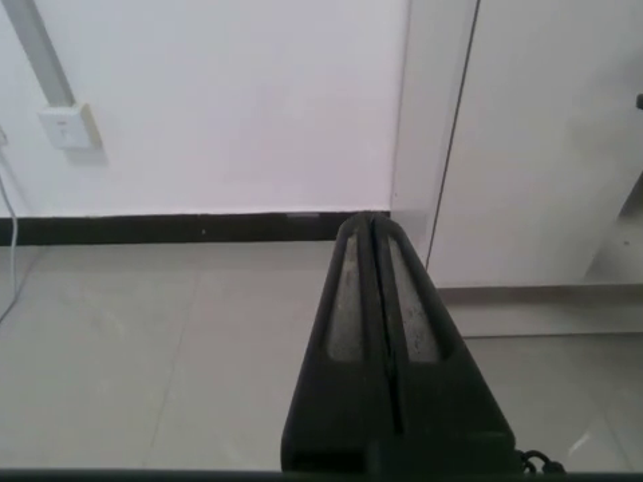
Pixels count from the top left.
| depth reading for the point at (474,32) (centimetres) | 32.2 |
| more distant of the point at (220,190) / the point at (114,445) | point at (220,190) |
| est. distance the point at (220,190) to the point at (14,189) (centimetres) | 29.6 |
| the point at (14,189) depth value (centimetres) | 63.9 |
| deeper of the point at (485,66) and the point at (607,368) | point at (607,368) |
